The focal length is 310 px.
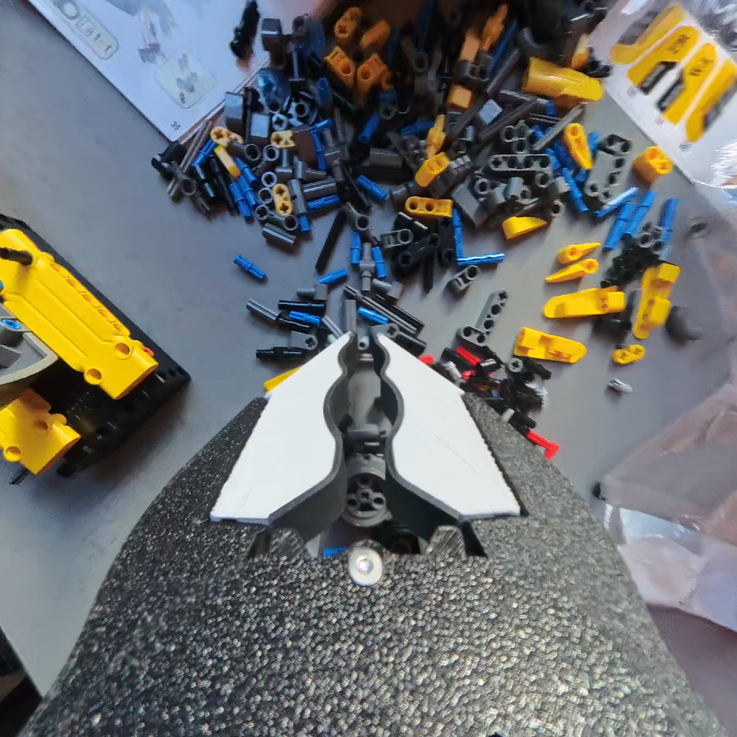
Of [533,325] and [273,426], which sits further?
[533,325]

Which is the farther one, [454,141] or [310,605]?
[454,141]

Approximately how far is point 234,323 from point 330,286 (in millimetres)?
54

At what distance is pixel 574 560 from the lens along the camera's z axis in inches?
2.22

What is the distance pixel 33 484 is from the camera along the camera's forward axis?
16.5 cm

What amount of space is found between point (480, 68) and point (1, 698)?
0.780 meters

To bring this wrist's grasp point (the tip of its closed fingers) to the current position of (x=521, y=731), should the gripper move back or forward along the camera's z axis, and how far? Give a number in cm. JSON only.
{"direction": "back", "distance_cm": 11.6}

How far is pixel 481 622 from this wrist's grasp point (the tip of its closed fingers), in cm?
12.0

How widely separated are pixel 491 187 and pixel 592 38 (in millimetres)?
87

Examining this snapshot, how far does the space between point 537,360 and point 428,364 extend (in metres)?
0.062

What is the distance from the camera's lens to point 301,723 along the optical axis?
0.037 m

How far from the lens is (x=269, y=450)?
0.078 m

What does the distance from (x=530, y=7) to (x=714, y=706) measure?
416 millimetres

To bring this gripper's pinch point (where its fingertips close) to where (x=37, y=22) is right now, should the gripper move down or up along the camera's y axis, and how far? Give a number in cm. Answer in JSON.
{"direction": "up", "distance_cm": 14.6}

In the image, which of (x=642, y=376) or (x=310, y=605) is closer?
(x=310, y=605)

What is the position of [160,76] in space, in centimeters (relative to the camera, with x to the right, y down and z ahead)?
(-9.8, -13.8, 14.6)

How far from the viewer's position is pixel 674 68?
0.514 feet

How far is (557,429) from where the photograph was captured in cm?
17.5

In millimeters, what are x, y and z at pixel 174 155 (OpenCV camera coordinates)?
(-92, -101, 147)

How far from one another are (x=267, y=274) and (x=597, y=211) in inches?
6.82

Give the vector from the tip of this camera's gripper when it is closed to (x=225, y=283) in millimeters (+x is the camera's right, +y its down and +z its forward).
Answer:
(-73, -30, 7)

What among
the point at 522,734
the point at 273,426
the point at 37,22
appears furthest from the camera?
the point at 37,22

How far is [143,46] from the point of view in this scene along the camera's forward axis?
14.5 cm

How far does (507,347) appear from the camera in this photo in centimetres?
16.9

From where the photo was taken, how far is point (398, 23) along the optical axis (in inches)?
5.91

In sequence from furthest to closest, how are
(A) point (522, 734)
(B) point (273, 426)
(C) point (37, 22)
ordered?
(C) point (37, 22) > (B) point (273, 426) > (A) point (522, 734)

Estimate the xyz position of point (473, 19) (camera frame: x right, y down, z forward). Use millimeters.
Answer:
(51, -167, 148)
